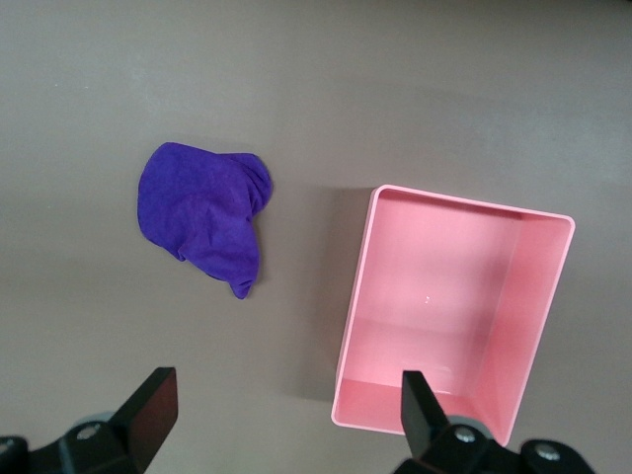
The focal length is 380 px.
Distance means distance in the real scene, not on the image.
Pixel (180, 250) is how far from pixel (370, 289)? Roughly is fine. That's roughly 28 cm.
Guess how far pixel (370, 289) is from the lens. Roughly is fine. Pixel (370, 289) sits about 57 cm away.
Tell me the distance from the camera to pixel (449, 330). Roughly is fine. It's about 58 cm away.
